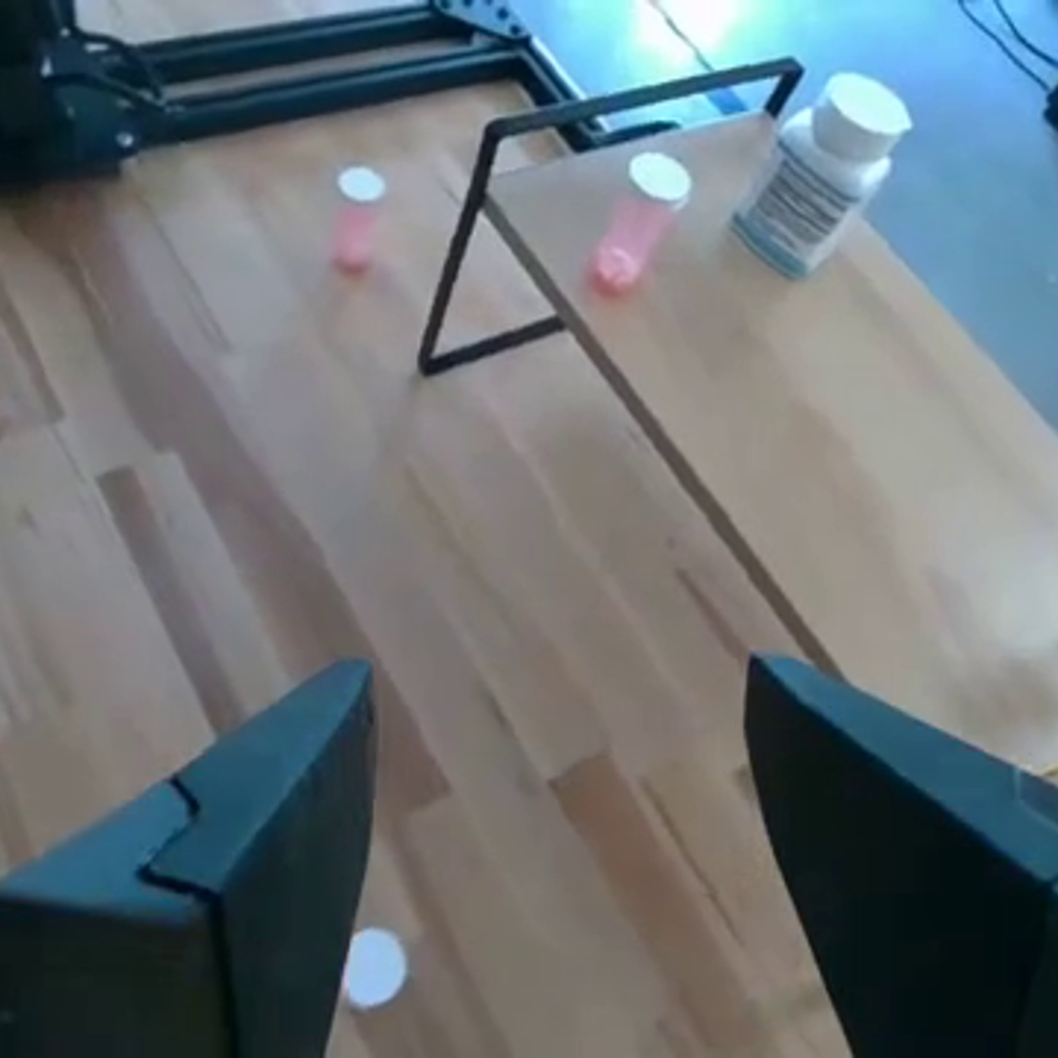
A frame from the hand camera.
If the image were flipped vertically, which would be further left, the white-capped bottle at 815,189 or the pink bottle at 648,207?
The pink bottle
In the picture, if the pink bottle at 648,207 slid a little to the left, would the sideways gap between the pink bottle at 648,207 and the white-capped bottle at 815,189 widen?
Yes
